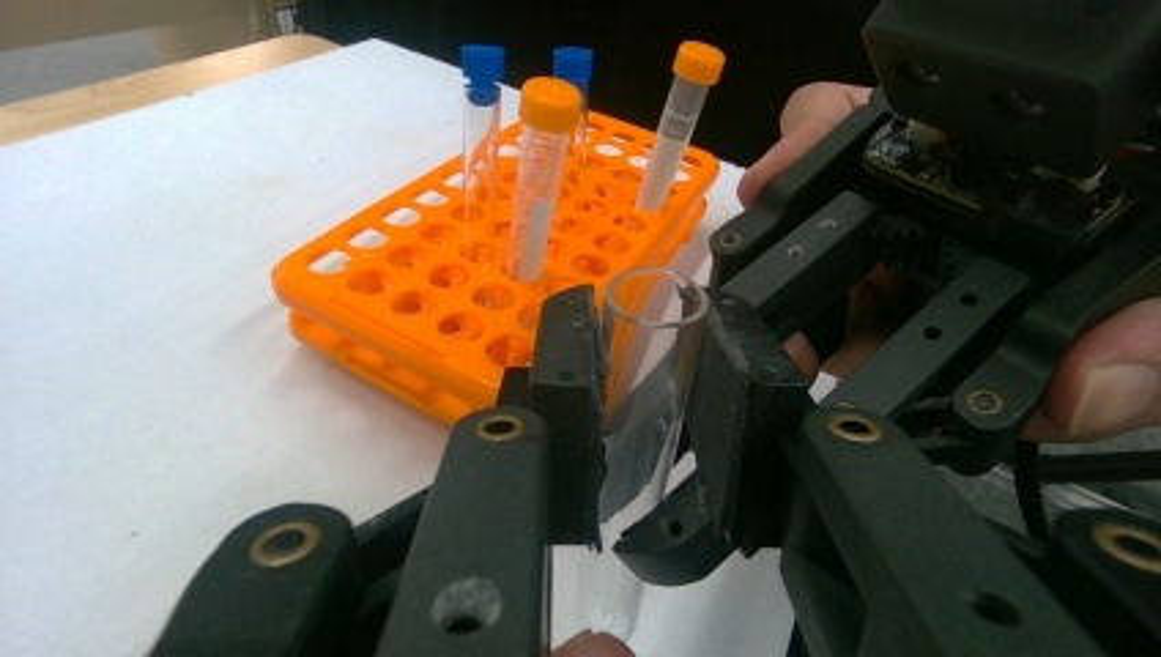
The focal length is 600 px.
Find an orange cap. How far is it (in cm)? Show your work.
Pixel: (549, 97)
Edges: (520, 100), (580, 109)
Span in pixels = √((580 − 520)² + (109 − 100)²) = 61 px
True span ≈ 2.0 cm
Depth = focal length × true span ÷ span in pixels = 600 × 2.0 ÷ 61 = 19.7 cm
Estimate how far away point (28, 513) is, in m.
0.202
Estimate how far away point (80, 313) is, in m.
0.270
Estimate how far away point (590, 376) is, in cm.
7.9
